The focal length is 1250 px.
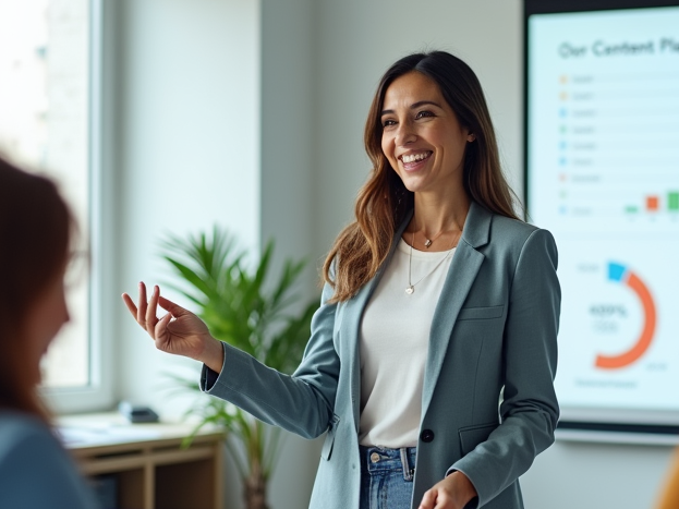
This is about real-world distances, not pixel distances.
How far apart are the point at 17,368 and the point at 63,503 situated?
15cm

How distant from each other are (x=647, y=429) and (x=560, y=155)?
3.26 ft

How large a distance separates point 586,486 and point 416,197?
6.75 feet

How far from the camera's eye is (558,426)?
14.2 feet

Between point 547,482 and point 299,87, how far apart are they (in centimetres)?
176

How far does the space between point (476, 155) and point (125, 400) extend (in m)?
2.72

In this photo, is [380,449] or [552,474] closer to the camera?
[380,449]

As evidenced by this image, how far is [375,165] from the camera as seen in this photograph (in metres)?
2.67

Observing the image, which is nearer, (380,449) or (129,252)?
(380,449)

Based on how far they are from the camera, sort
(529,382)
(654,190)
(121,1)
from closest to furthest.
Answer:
1. (529,382)
2. (654,190)
3. (121,1)

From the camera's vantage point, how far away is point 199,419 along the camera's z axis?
182 inches

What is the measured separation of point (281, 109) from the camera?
4713 millimetres

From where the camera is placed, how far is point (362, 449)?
2400 mm

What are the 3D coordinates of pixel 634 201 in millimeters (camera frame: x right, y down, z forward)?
(1009, -183, 4214)

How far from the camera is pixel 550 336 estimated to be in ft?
7.88

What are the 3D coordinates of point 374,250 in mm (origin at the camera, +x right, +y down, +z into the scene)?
(72, -9, 2574)

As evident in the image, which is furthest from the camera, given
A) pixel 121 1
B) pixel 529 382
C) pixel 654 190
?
pixel 121 1

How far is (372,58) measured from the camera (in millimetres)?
4788

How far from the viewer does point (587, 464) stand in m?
4.29

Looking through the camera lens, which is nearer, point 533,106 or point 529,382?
point 529,382

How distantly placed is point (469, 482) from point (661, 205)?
87.9 inches

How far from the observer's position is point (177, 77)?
479 centimetres

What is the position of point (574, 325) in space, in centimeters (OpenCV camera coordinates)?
(82, 25, 430)
